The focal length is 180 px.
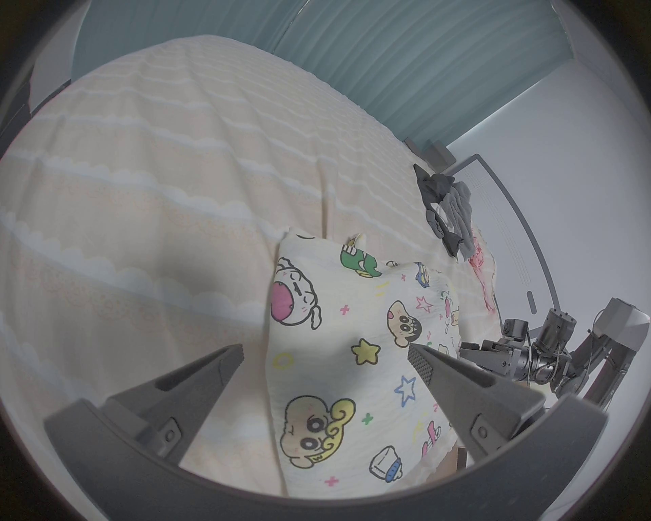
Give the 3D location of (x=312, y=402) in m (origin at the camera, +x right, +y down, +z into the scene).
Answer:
(-0.007, 0.079, 0.081)

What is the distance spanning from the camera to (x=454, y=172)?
4.153ft

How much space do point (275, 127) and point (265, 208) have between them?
0.585 ft

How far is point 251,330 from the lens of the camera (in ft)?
0.366

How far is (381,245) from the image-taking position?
0.837 feet

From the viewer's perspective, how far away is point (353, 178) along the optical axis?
0.969 feet

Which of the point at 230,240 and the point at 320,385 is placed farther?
the point at 230,240

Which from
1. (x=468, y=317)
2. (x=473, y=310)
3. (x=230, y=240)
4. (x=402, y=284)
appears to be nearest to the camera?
(x=230, y=240)

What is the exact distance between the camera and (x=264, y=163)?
0.183 meters

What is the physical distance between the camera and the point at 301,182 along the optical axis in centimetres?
20.6

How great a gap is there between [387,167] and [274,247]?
0.476m

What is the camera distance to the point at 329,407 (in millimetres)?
81

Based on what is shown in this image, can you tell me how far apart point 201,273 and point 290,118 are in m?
0.321

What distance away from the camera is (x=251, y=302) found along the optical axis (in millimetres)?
119

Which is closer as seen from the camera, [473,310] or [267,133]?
[267,133]

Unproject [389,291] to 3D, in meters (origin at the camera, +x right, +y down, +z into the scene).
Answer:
(0.060, 0.028, 0.156)

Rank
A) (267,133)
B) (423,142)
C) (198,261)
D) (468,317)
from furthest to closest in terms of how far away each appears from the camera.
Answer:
1. (423,142)
2. (468,317)
3. (267,133)
4. (198,261)

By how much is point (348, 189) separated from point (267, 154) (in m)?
0.132

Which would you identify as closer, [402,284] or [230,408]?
[230,408]

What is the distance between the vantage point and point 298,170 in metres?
0.214

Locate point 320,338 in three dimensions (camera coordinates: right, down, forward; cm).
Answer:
(-0.3, 4.9, 10.7)

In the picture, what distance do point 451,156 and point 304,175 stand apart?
1.844 meters

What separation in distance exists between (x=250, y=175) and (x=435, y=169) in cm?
184.3
